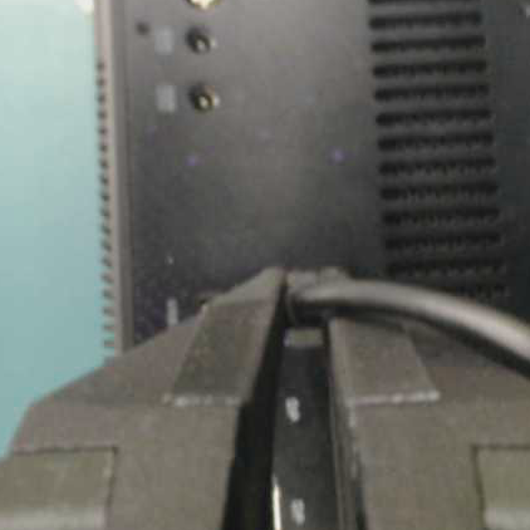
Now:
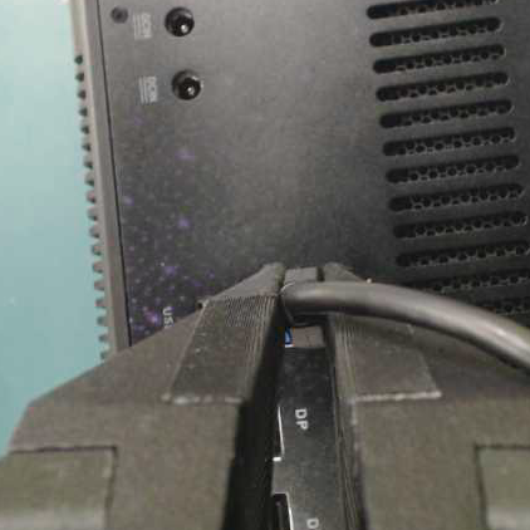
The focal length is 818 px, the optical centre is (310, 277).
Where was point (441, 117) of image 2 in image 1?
[432, 145]
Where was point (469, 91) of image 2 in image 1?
[457, 122]
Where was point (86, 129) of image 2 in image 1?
[102, 131]
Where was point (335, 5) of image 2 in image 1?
[342, 37]
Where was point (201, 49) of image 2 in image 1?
[217, 66]
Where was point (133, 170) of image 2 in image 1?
[147, 172]
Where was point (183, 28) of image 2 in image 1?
[202, 46]
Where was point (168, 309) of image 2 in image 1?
[173, 303]
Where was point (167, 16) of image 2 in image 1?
[187, 34]
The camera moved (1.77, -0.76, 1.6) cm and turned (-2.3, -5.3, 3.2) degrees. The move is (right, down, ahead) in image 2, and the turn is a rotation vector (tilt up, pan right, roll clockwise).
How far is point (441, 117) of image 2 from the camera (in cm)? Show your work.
Same point in image 1: (432, 145)
Lens distortion: small
Without the rotation = (432, 145) rotated by (2.3, 5.3, -3.2) degrees = (503, 99)
Shift in x = 503 - 441 = 62 px
Pixels from centre = 503 - 310 = 193 px
Depth = (focal length * move right - pixels from centre * move ahead) / shift = (818 * 1.77 - 193 * 1.6) / 62 = (1447.86 - 308.8) / 62 = 1139.06 / 62 = 18.4 cm
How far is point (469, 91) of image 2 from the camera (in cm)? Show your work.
Same point in image 1: (457, 122)
Lens distortion: small
Without the rotation = (457, 122) rotated by (2.3, 5.3, -3.2) degrees = (528, 74)
Shift in x = 528 - 469 = 59 px
Pixels from centre = 528 - 310 = 218 px
Depth = (focal length * move right - pixels from centre * move ahead) / shift = (818 * 1.77 - 218 * 1.6) / 59 = (1447.86 - 348.8) / 59 = 1099.06 / 59 = 18.6 cm
